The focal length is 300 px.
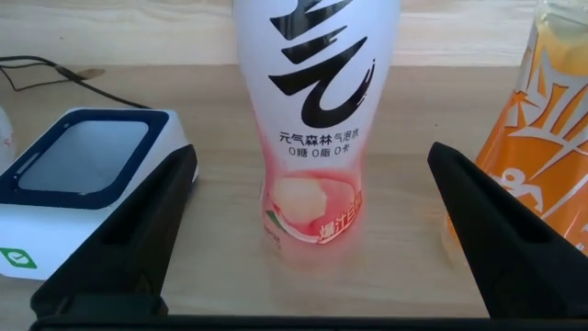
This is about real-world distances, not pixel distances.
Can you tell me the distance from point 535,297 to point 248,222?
185 mm

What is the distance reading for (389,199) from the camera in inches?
9.55

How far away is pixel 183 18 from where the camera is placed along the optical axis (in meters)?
0.441

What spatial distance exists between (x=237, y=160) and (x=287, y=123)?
17.7 centimetres

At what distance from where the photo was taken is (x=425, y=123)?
12.97 inches

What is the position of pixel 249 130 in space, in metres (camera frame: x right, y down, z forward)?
(-0.047, -0.040, 0.329)

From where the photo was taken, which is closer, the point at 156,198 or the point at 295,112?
the point at 156,198

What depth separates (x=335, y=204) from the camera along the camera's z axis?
0.500ft

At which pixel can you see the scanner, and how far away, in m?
(83, 188), 0.176 m

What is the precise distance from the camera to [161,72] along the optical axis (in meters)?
0.463

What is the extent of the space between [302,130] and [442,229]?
0.513ft

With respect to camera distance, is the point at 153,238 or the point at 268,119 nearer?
the point at 153,238

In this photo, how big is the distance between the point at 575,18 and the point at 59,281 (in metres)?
0.187

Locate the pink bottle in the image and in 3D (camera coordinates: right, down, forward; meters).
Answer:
(317, 129), at (0.010, -0.015, 0.117)

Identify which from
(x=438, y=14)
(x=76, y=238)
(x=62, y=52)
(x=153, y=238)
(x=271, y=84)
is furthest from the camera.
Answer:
(x=62, y=52)

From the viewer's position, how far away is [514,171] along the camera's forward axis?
144 millimetres

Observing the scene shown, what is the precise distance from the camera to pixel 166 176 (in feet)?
0.319

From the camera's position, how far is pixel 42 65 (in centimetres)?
49.4

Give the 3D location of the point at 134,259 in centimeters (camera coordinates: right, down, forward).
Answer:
(-3.7, 2.2, 7.1)
